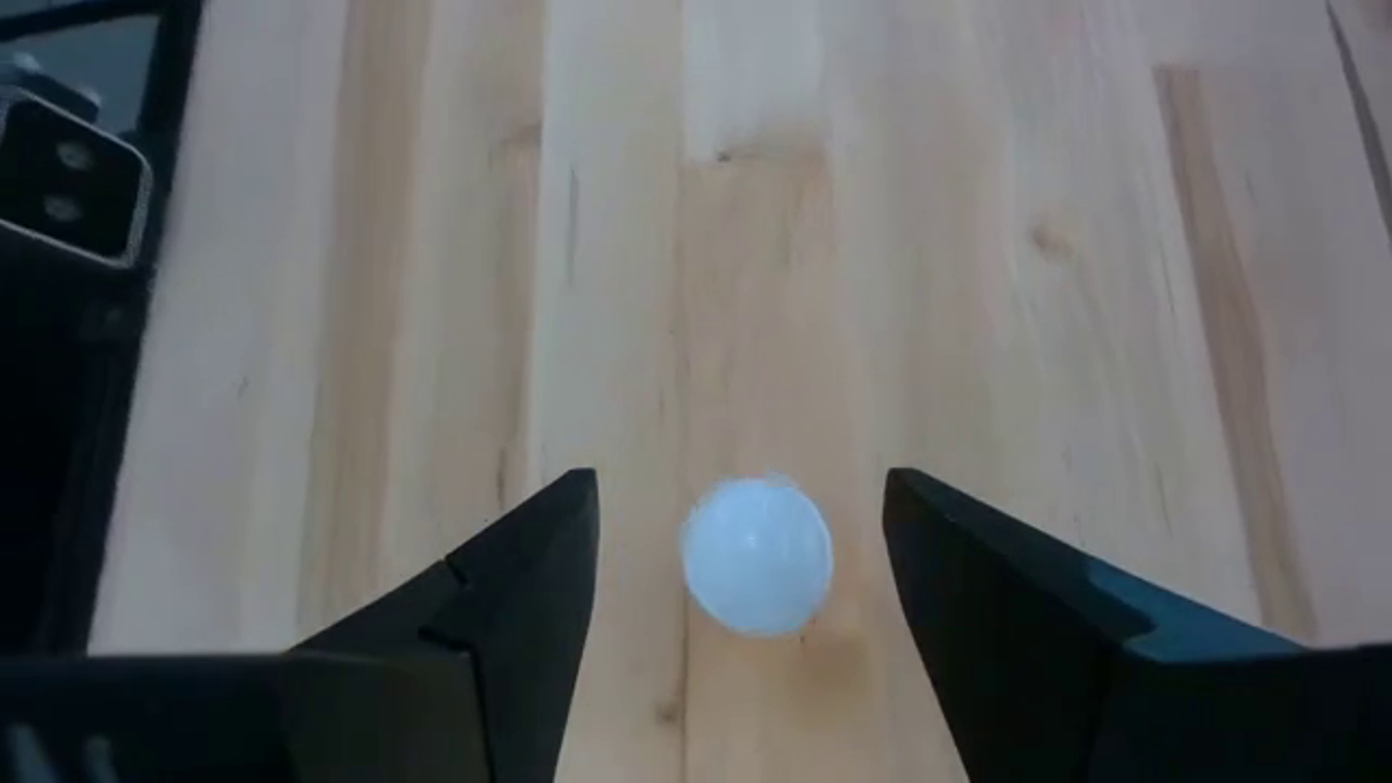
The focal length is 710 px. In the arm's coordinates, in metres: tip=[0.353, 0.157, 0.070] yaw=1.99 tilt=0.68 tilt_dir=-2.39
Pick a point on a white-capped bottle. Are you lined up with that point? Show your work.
White-capped bottle: at (757, 557)
Where the gripper would land if lowered straight down: (773, 512)
Gap right in the image ~ -0.003 m
Gap up in the image ~ -0.007 m
Image right, in the arm's axes = (cos(yaw), sin(yaw)) = (cos(1.99), sin(1.99)) = (-0.407, 0.913)
Image up, in the arm's axes = (-sin(yaw), cos(yaw)) = (-0.913, -0.407)
Move = gap right * image right + gap up * image up = -0.003 * (-0.407, 0.913) + (-0.007) * (-0.913, -0.407) = (0.008, 0.000) m
New position = tip + move = (0.353, 0.157) + (0.008, 0.000) = (0.361, 0.157) m
Distance to move = sqrt(0.008**2 + 0.000**2) = 0.008 m
Lined up (within 0.02 m)? 0.008 < 0.02, so yes
